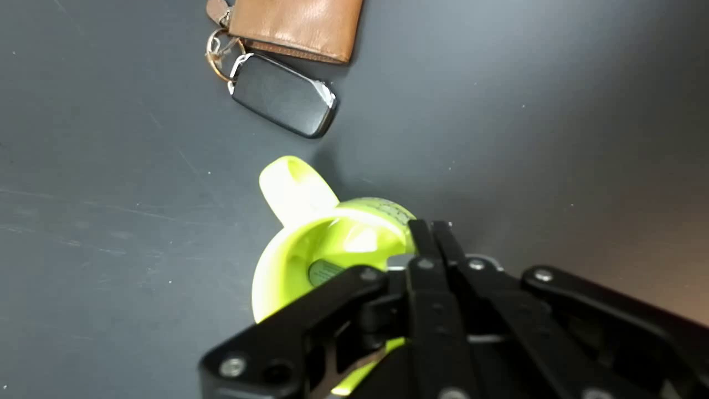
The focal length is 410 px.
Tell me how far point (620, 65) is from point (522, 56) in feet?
0.183

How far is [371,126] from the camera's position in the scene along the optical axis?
270 millimetres

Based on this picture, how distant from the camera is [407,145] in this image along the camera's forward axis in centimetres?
26.7

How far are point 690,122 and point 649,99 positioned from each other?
0.027 metres

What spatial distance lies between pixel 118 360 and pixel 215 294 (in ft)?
0.339

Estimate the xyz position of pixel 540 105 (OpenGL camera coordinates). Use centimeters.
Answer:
(11.4, 5.9, -25.2)

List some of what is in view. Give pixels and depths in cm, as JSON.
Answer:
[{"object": "black key fob", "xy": [282, 95], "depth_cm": 26.6}, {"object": "brown wallet", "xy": [310, 25], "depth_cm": 24.8}]

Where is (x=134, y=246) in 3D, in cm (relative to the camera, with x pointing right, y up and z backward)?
(-16.9, -3.5, -31.0)

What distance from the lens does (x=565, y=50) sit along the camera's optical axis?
0.246 m

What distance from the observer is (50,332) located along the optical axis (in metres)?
0.331

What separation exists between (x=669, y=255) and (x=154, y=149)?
351 mm

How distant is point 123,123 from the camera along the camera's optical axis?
0.986ft

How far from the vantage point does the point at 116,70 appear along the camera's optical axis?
297 millimetres

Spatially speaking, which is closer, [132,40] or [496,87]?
[496,87]

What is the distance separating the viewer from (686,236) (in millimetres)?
246

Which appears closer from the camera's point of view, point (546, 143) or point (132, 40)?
point (546, 143)

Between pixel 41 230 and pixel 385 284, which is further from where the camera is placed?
pixel 41 230

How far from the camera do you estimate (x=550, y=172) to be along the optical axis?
255 millimetres
